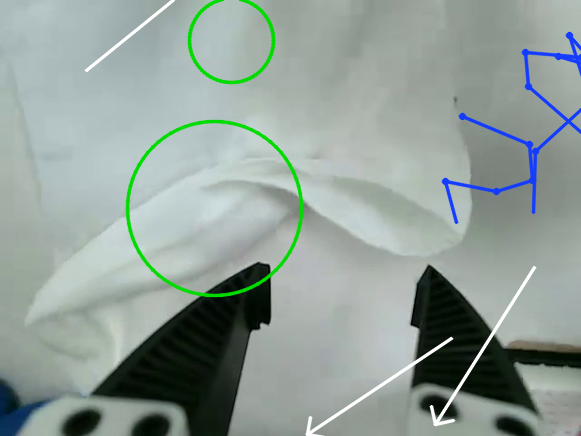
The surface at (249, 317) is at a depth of twelve centimetres.
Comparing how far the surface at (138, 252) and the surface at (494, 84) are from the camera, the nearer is the surface at (494, 84).
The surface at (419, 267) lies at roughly twenty-one centimetres from the camera.
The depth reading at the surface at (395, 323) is twenty-two centimetres.
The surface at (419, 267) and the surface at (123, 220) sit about fifteen centimetres from each other.
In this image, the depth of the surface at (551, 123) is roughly eighteen centimetres.
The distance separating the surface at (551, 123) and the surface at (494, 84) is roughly three centimetres.
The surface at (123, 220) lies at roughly nineteen centimetres from the camera.
